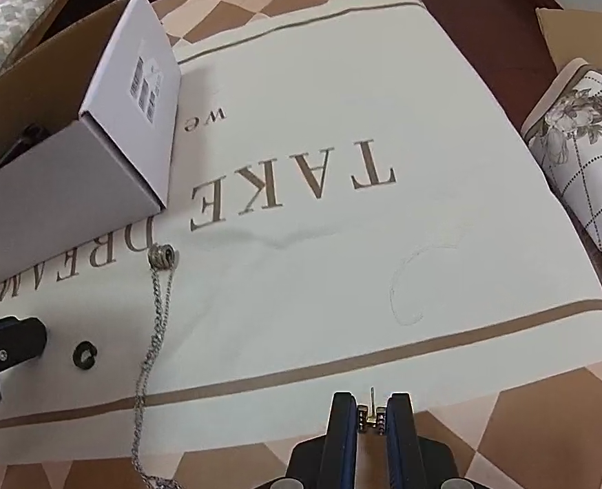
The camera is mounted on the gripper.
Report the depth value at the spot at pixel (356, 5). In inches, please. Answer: I'd say 10.3 in.
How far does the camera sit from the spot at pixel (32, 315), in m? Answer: 0.202 m, roughly.
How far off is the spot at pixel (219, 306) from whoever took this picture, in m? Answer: I'd estimate 0.172 m.
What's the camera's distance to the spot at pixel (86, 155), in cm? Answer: 16.3 cm.
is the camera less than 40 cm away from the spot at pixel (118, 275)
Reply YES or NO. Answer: YES
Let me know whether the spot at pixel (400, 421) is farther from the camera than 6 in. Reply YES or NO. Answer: NO
